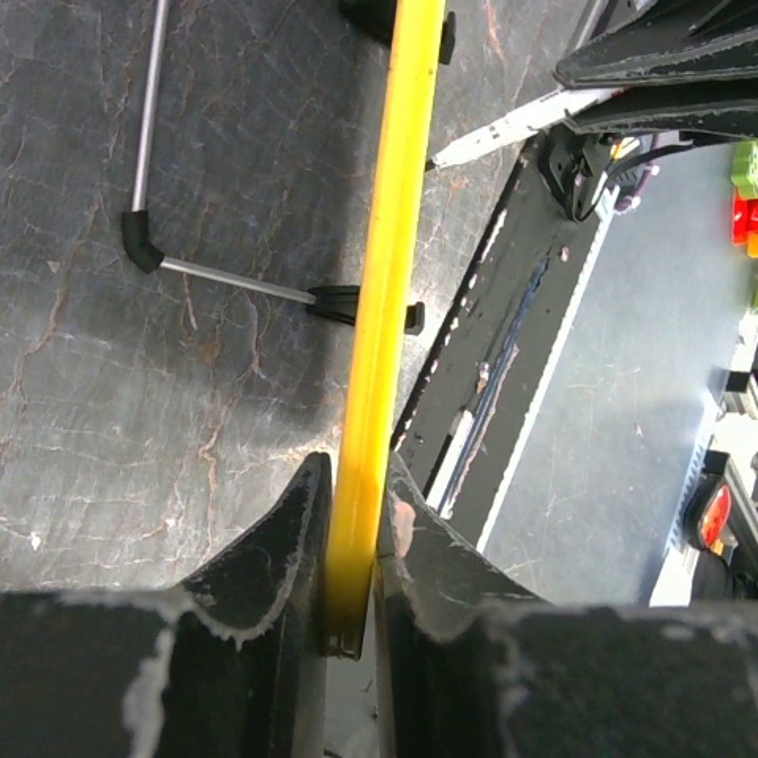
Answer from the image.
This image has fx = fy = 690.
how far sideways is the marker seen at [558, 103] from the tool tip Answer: Right by 6.7 centimeters.
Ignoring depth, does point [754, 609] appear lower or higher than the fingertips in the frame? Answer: Lower.
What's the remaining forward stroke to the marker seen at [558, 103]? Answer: 12.9 centimeters.
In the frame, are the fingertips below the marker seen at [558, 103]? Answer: Yes.
